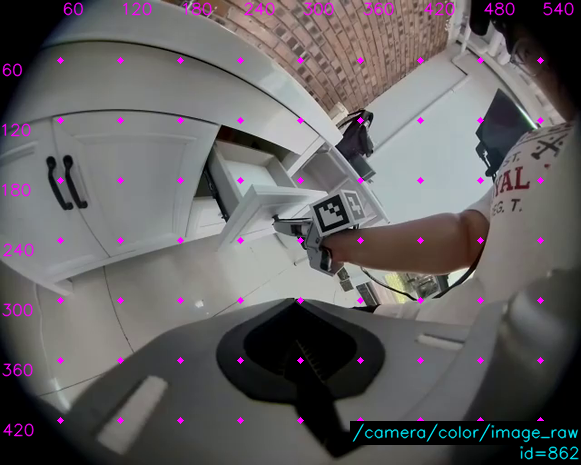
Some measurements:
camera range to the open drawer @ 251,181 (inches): 17.5
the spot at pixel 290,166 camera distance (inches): 19.8
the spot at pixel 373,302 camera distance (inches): 54.4
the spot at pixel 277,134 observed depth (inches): 12.9
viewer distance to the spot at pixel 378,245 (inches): 8.1
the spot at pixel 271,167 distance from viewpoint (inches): 20.5
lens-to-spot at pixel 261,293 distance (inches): 29.7
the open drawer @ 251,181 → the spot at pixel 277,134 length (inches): 7.0
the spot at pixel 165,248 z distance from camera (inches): 19.5
